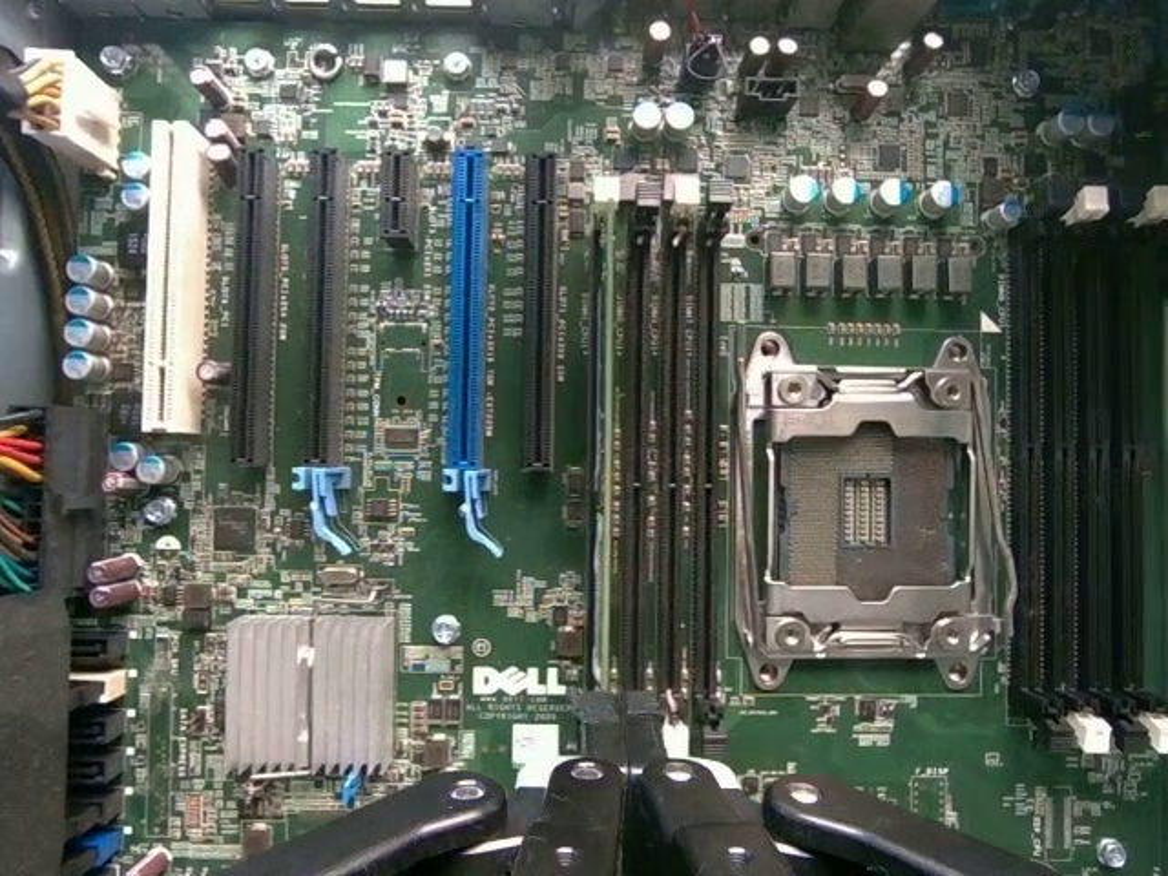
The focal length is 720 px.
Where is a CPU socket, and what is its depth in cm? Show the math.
Position in the image: (865, 504)
Opposite edges: (867, 369), (867, 657)
Size in the image = 657 - 369 = 288 px
True size: about 8.3 cm
Depth = focal length * true size / size in the image = 720 * 8.3 / 288 = 20.8 cm
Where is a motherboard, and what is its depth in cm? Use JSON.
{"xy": [422, 601], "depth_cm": 20.8}
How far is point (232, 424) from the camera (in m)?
0.20
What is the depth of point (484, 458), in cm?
21.0
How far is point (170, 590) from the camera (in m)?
0.20
